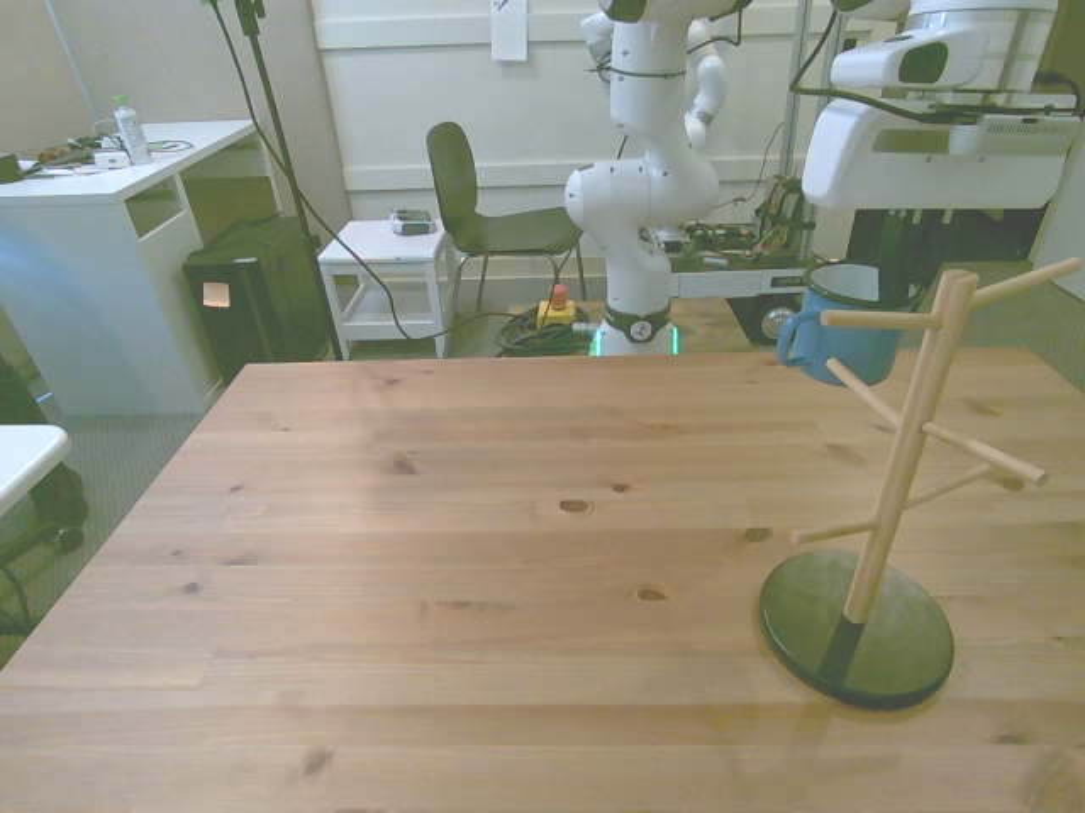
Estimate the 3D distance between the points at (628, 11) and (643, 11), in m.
0.02
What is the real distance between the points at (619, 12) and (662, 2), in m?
0.05
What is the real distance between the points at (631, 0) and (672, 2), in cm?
5.4
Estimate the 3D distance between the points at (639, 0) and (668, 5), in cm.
4.2
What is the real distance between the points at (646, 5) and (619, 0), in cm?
3.6
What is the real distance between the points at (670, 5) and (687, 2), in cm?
2.1
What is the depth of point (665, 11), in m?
0.82
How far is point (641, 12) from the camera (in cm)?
82.0
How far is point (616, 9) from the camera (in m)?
0.81
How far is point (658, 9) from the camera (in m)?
0.82
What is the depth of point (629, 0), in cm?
79.6
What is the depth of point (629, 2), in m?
0.80
